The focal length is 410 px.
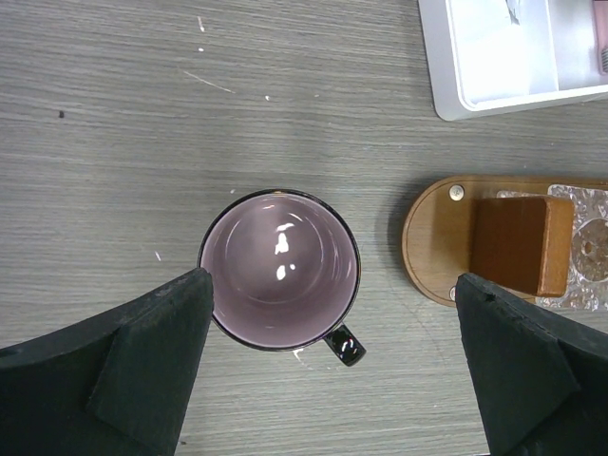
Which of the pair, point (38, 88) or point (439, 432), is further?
point (439, 432)

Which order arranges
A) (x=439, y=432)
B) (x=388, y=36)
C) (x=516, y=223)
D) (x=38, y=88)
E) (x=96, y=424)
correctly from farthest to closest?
(x=439, y=432) > (x=388, y=36) > (x=38, y=88) > (x=516, y=223) > (x=96, y=424)

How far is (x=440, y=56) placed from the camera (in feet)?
0.988

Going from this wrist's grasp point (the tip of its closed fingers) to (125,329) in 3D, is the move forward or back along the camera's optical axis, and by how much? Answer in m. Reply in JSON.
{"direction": "back", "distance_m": 0.056}

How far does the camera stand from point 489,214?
0.918 feet

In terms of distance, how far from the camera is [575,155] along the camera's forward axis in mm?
335

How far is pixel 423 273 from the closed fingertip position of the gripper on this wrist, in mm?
168

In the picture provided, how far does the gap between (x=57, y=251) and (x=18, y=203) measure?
0.039 metres

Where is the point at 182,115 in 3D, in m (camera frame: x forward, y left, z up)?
(0.297, 0.084, 0.079)

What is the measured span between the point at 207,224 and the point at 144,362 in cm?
20.8

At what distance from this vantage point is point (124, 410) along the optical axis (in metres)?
0.091

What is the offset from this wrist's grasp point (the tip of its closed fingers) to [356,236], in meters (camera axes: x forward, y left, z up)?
(0.167, -0.031, 0.013)

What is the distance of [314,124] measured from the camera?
0.308 m

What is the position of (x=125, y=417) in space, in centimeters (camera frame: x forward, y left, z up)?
(9.2, 3.9, -4.1)

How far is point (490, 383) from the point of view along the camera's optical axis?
0.359ft

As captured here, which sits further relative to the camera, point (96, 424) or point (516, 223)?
point (516, 223)

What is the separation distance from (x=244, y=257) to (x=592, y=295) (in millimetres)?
230

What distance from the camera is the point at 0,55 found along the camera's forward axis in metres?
0.282

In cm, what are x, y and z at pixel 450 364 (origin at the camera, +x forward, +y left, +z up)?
(33.1, -12.3, -11.4)

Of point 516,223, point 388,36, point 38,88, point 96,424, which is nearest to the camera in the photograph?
point 96,424

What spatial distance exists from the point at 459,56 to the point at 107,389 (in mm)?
296

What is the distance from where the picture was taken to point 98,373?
82 millimetres

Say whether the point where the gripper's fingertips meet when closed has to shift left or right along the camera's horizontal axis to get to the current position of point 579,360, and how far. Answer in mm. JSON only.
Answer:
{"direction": "right", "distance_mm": 38}

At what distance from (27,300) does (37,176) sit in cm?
8.4

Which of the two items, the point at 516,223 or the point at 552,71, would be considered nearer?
the point at 516,223

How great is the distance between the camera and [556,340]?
0.253ft

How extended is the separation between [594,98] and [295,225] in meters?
0.268
